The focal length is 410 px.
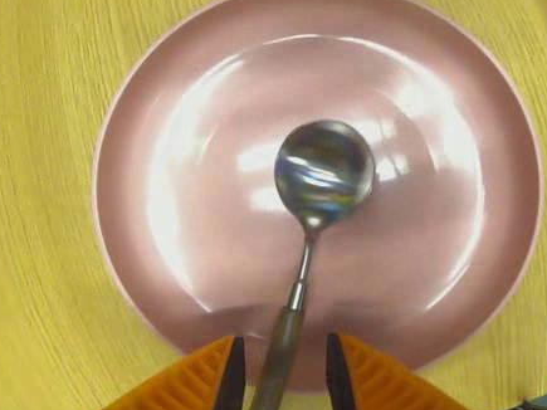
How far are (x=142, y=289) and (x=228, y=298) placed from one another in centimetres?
4.0

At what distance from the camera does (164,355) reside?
19.6cm

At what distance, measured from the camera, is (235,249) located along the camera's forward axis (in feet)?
0.61

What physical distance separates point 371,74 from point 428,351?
145 mm

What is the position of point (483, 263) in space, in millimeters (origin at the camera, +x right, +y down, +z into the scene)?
(96, 32, 171)

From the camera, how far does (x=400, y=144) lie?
17.8cm

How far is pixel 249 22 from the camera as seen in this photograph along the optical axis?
0.551 feet

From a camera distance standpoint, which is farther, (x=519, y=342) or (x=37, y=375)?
(x=37, y=375)

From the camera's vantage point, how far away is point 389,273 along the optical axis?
180 millimetres

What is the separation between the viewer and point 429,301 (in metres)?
0.18

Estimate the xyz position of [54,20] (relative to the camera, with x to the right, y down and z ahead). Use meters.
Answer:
(-0.131, -0.121, 0.195)

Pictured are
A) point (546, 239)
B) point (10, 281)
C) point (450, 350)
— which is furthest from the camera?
point (10, 281)

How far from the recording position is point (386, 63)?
0.568 feet

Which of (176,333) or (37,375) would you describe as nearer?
(176,333)

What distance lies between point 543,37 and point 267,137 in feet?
0.54

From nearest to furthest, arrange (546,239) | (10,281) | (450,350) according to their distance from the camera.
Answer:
(450,350)
(546,239)
(10,281)

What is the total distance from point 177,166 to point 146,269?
0.183ft

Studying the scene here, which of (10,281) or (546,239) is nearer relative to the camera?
(546,239)

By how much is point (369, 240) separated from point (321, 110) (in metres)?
0.07

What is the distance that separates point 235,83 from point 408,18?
8.5 centimetres

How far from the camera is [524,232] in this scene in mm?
159

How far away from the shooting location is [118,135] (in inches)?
6.70

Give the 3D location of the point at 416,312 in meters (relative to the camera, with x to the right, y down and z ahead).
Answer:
(0.066, 0.058, 0.177)
